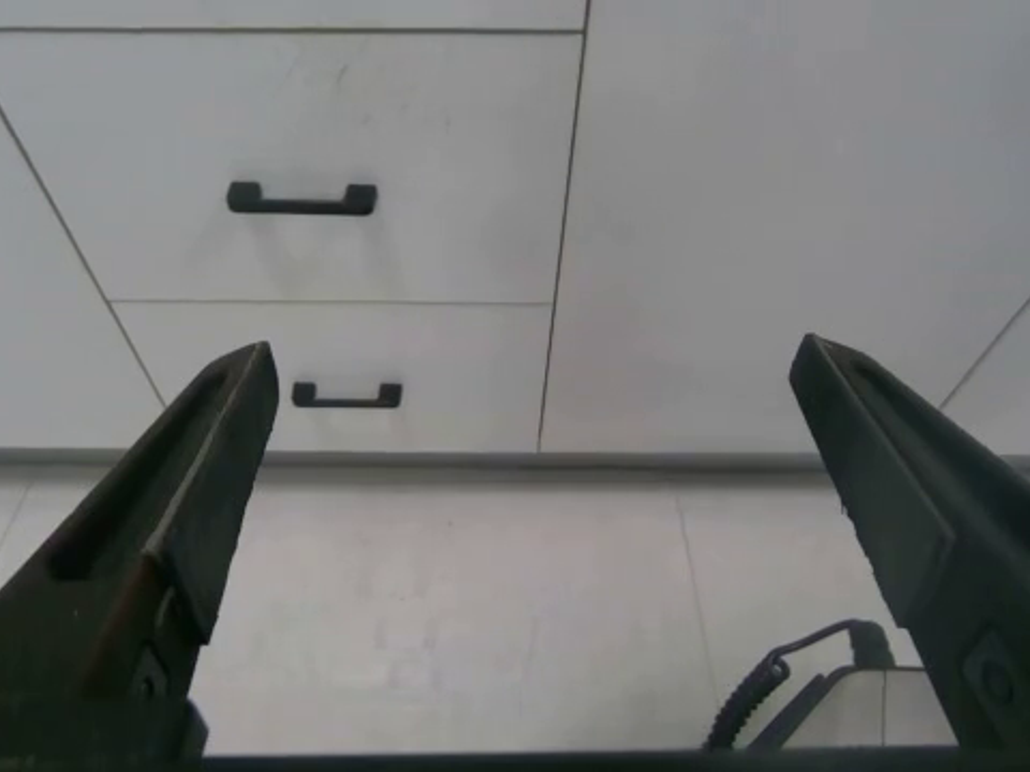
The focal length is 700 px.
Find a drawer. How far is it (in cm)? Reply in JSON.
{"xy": [157, 116], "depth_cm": 45.7}
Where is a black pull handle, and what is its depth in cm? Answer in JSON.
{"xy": [247, 202], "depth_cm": 48.6}
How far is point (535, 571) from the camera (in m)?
0.79
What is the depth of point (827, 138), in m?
0.47
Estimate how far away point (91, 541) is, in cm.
8.3
